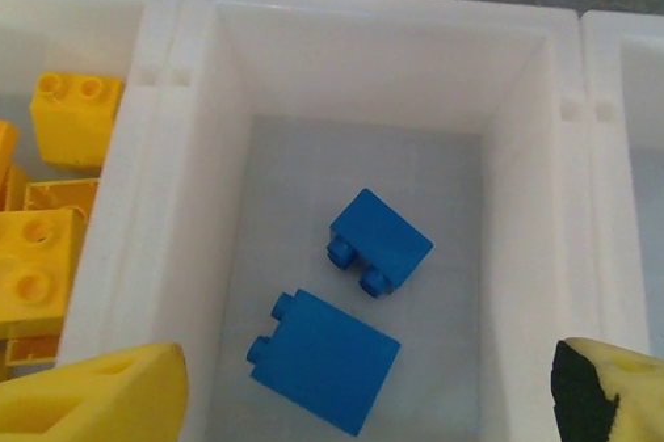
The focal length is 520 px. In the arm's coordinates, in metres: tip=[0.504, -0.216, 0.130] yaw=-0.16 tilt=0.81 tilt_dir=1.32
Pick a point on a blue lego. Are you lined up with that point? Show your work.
Blue lego: at (326, 360)
Where the gripper would land if it went straight down: (343, 367)
Offset right in the image ≈ -0.005 m
Offset up in the image ≈ 0.002 m
Image right, in the arm's axes = (cos(yaw), sin(yaw)) = (cos(-0.16), sin(-0.16)) = (0.987, -0.159)
Image up, in the arm's axes = (-sin(yaw), cos(yaw)) = (0.159, 0.987)
Move = offset right · image right + offset up · image up = -0.005 · (0.987, -0.159) + 0.002 · (0.159, 0.987) = (-0.005, 0.003) m
Goal = tip + move = (0.504, -0.216) + (-0.005, 0.003) = (0.499, -0.213) m
Distance to move = √((-0.005)² + 0.003²) = 0.006 m
Lined up (within 0.02 m)? 0.006 < 0.02, so yes
